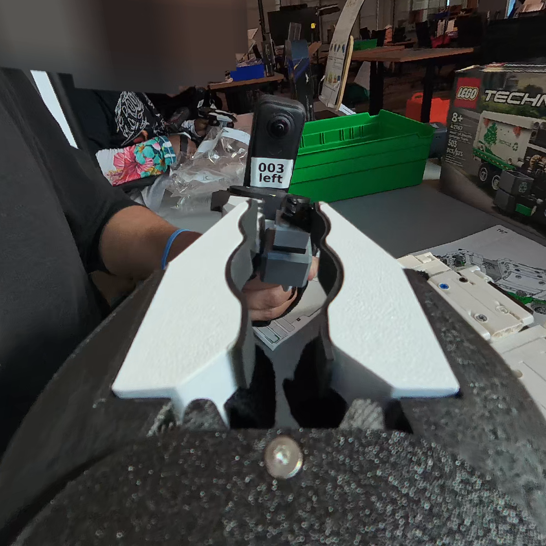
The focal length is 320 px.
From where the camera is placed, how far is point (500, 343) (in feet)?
0.604

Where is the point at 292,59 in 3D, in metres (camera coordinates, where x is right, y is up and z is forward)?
(0.085, 0.906, 1.246)

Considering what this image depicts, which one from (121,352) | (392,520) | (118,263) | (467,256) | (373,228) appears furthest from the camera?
(373,228)

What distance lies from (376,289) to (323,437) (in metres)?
0.044

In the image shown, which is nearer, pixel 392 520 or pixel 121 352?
pixel 392 520

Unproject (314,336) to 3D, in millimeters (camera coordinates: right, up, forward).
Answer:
(43, -62, 326)

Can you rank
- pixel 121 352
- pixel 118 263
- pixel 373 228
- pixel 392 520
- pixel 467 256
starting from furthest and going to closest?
pixel 373 228, pixel 118 263, pixel 467 256, pixel 121 352, pixel 392 520

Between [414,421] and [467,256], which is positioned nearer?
[414,421]

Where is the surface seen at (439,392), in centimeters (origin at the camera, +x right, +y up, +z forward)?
(3.3, -2.3, 6.4)

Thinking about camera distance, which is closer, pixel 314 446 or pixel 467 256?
pixel 314 446

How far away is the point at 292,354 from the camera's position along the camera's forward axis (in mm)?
313

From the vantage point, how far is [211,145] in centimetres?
61.8

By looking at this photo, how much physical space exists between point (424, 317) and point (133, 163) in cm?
103.3

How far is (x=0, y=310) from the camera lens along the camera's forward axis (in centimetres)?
21.9

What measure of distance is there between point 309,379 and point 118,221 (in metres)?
0.311

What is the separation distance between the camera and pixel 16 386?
226 mm

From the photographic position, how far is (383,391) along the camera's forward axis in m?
0.065

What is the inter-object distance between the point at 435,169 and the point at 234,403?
58.9 cm

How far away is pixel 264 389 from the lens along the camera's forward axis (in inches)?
11.31

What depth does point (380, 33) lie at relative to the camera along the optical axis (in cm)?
448.3

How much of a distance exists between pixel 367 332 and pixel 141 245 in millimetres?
371

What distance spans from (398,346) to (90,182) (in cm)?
42.9

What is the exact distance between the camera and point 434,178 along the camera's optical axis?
1.889 ft
